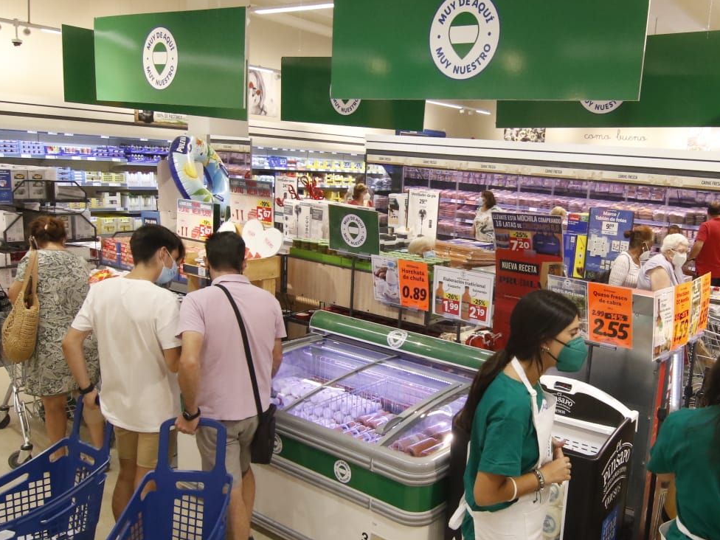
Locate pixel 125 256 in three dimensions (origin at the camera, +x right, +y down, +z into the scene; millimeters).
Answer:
(-1995, -107, 6250)

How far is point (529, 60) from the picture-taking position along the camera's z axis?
11.6 feet

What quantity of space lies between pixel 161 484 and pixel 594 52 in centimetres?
299

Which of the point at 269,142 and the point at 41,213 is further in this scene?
the point at 269,142

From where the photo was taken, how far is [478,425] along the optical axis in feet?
6.88

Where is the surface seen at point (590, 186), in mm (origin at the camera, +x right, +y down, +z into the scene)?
(3804, -1379, 10561)

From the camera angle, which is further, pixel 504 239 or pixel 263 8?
pixel 263 8

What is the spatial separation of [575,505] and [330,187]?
12.6 meters

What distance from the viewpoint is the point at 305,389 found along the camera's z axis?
4101mm

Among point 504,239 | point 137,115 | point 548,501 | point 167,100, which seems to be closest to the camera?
point 548,501

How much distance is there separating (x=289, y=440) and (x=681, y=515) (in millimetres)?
2310

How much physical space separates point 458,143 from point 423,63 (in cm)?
799

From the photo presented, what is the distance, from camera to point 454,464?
124 inches

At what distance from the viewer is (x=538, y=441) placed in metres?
2.10

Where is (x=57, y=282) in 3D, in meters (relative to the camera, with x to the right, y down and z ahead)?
(-1.80, 0.09, 4.43)

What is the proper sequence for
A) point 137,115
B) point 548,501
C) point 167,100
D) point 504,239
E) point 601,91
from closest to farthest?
point 548,501 → point 601,91 → point 504,239 → point 167,100 → point 137,115

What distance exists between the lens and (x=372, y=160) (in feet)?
43.7

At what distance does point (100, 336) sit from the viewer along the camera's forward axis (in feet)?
11.4

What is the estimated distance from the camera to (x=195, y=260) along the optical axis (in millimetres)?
5887

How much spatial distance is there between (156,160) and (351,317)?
34.1 feet

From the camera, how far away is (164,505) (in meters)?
3.30

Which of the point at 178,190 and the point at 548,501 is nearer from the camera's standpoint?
the point at 548,501

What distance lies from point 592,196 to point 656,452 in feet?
31.2
